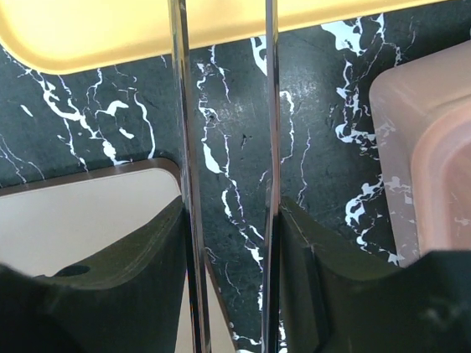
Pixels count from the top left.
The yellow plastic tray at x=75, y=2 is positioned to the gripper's left.
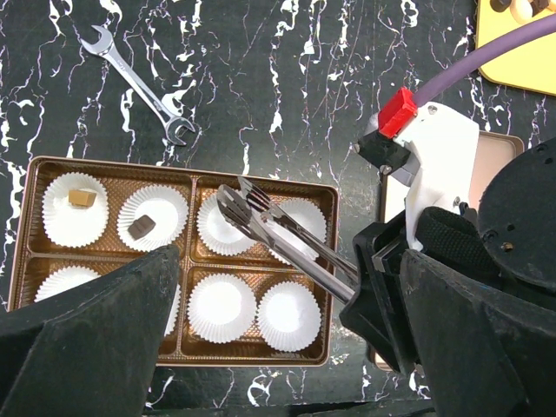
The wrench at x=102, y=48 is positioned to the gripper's left.
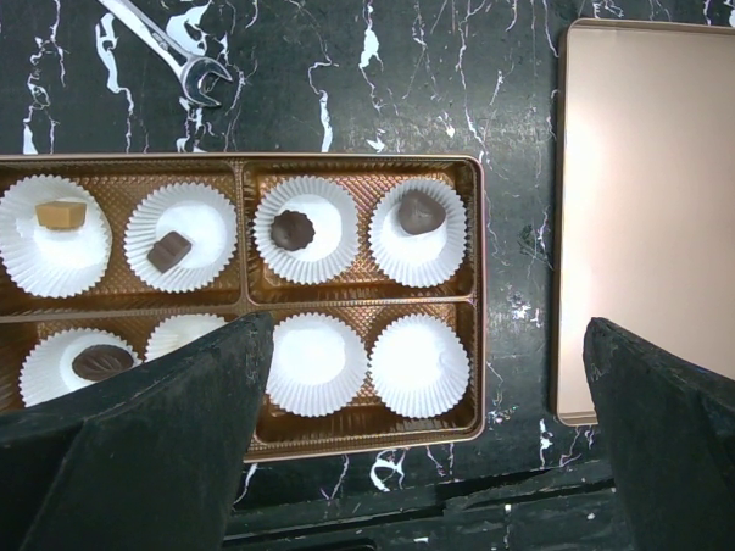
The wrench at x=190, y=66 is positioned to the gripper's left.
